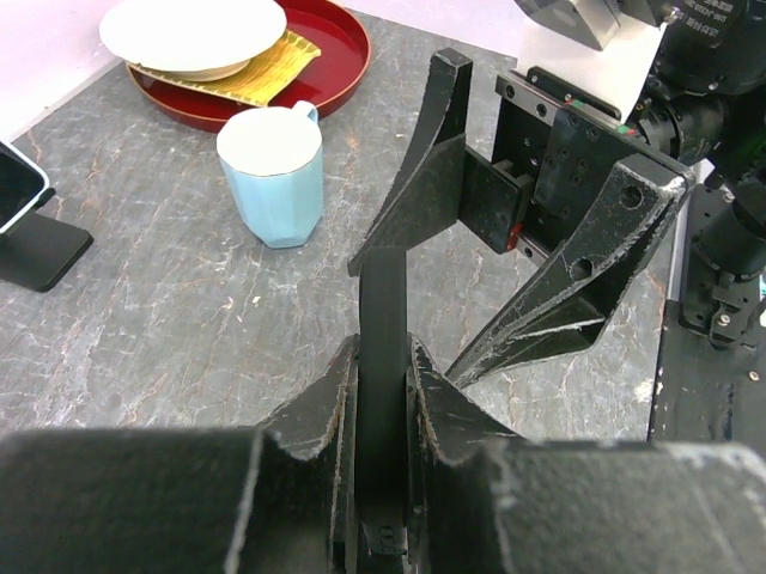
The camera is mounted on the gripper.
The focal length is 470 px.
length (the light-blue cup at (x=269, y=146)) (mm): 121
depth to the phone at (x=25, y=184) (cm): 38.1
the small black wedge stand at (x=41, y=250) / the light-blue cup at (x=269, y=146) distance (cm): 24.5
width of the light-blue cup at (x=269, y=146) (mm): 74
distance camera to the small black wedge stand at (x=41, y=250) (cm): 42.8
